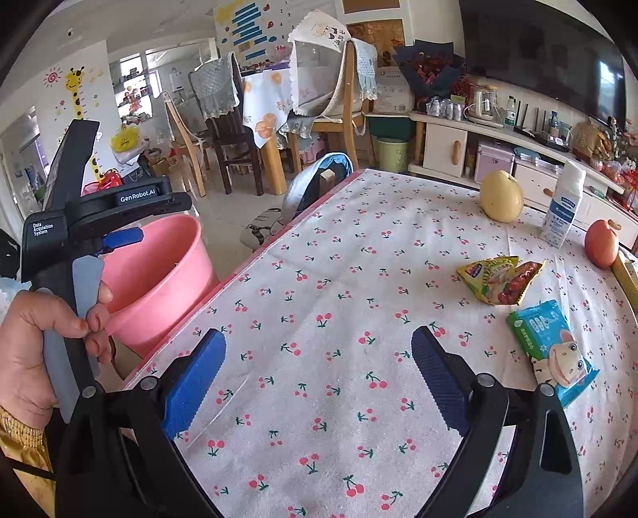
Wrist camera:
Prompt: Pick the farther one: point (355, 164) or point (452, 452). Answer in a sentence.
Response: Point (355, 164) is the more distant one.

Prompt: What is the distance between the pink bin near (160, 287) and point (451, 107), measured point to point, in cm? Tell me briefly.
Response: About 144.5 centimetres.

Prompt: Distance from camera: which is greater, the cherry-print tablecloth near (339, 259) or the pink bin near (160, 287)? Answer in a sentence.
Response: The cherry-print tablecloth is farther.

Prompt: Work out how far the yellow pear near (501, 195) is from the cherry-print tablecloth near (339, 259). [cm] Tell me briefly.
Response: About 26.4 centimetres, straight-line.

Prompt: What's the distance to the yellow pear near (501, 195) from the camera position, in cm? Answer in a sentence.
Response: The yellow pear near (501, 195) sits about 28.2 centimetres away.

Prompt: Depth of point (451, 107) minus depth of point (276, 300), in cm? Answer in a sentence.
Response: I'd say 72.9 centimetres.

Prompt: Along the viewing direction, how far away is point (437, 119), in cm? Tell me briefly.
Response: Around 105.5 centimetres.

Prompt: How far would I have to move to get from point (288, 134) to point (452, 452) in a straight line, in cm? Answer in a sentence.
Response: I'd say 160.9 centimetres.

